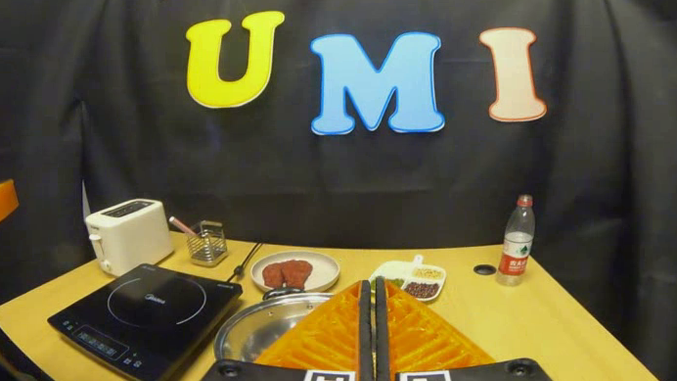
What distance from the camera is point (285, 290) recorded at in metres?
0.592

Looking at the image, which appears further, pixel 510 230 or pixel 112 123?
pixel 112 123

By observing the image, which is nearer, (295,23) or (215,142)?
(295,23)

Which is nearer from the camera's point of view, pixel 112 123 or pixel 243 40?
pixel 243 40

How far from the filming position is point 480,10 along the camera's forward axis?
2.268 ft

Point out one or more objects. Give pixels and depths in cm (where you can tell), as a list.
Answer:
- divided snack dish (412, 279): 66.2 cm
- wooden table (526, 340): 40.6 cm
- induction cooktop (147, 316): 43.1 cm
- water bottle (517, 242)
- white toaster (128, 234): 62.4 cm
- small dark cap (484, 269): 68.7 cm

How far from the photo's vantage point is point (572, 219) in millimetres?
754

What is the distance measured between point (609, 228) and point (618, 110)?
40.1 centimetres

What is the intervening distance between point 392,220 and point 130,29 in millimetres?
1212

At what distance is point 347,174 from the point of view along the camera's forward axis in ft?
2.828

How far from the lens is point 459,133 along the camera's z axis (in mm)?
786

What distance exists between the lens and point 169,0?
2.671ft

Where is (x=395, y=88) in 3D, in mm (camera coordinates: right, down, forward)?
(151, -307, 786)

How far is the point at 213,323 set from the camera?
464 mm

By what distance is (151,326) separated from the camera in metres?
0.408

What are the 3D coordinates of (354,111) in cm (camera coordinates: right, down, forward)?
(4.2, -24.2, 82.1)

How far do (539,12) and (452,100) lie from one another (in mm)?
449

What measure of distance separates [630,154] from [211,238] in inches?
45.60
